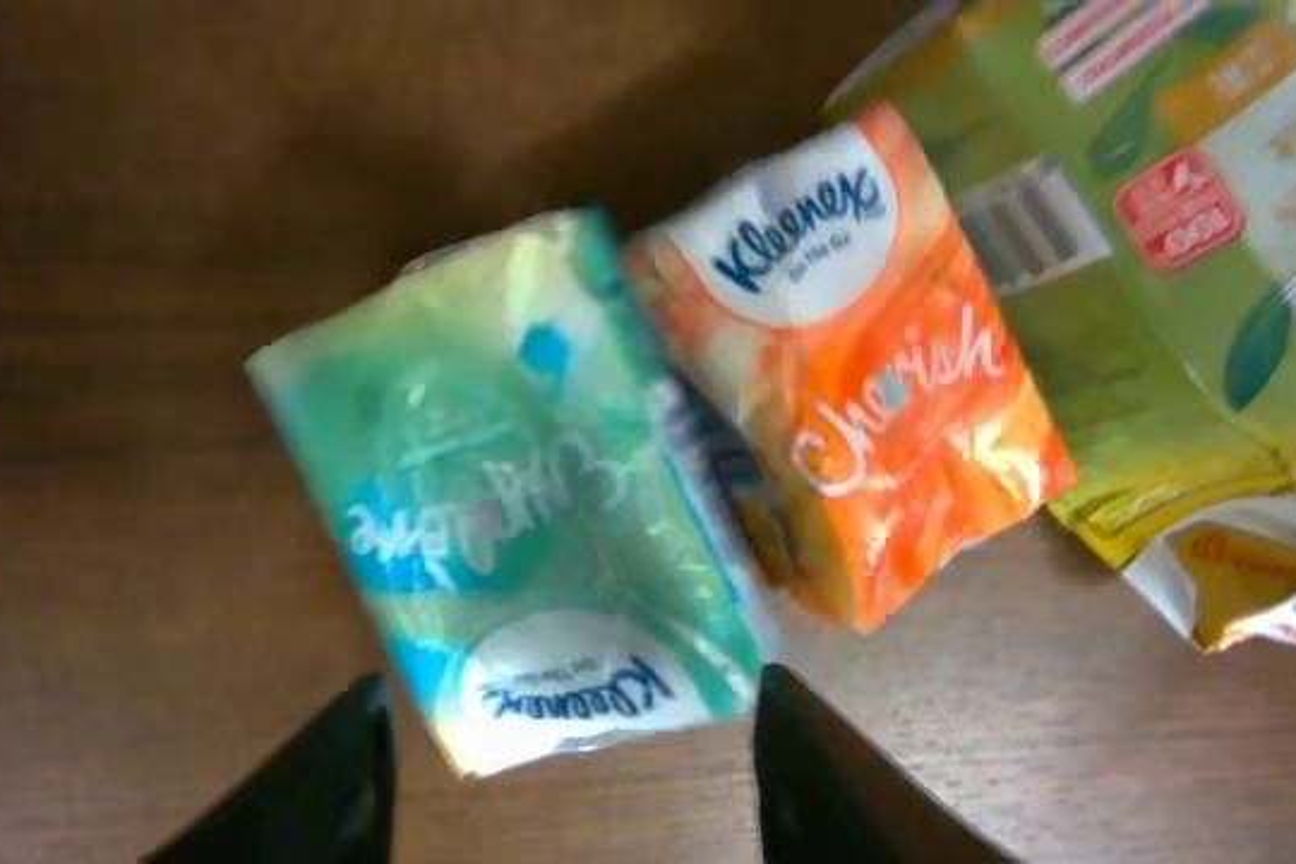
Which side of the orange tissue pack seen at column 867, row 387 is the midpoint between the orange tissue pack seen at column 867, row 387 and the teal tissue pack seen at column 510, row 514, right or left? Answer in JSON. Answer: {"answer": "left"}
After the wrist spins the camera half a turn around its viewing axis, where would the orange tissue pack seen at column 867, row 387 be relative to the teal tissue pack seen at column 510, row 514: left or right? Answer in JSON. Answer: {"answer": "left"}
